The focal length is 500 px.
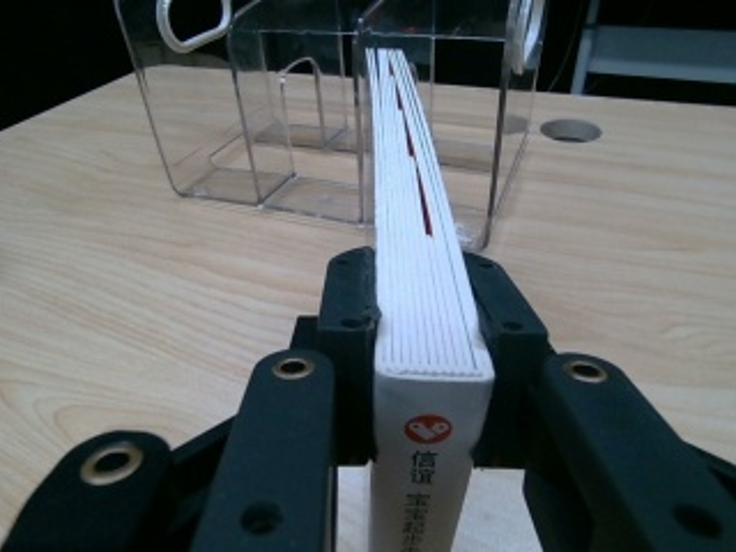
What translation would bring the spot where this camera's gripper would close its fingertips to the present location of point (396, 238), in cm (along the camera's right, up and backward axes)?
(-0.3, 1.7, -0.1)

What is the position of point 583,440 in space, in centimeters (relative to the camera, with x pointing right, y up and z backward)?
(2.6, -2.0, -6.1)

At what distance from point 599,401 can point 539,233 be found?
0.260 meters

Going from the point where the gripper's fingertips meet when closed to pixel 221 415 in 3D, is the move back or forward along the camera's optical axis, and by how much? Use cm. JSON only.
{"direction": "forward", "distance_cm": 11.1}

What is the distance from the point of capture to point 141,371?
0.810 ft

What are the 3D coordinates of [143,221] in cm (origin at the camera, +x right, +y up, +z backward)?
(-16.0, 3.9, -35.7)

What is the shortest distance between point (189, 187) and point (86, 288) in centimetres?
11.7

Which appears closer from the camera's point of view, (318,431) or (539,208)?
(318,431)

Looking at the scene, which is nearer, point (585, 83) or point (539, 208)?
point (539, 208)

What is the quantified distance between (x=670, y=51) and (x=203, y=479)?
6.231ft

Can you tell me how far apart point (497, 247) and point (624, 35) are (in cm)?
163.2

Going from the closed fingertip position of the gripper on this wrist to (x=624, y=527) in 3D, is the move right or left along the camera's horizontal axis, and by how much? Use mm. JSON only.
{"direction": "right", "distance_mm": 17}

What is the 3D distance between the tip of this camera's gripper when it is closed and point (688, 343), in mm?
189

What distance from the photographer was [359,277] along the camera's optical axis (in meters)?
0.098

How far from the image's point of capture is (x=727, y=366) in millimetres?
221

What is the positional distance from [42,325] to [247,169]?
19.4 cm

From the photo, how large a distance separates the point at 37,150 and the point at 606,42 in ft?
5.509

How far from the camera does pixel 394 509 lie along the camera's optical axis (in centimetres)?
8.9

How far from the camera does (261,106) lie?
0.323 metres

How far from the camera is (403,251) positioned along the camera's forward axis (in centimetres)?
10.6

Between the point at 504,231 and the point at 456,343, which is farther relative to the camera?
the point at 504,231

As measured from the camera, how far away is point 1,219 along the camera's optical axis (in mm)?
375

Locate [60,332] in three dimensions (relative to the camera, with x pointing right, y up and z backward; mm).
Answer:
(-169, -31, -274)

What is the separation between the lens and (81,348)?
0.862 ft

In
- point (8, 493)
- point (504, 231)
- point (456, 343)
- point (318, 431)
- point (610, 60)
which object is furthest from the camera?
point (610, 60)

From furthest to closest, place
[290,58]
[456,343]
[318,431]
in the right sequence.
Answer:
[290,58] > [456,343] > [318,431]

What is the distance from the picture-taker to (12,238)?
1.159 feet
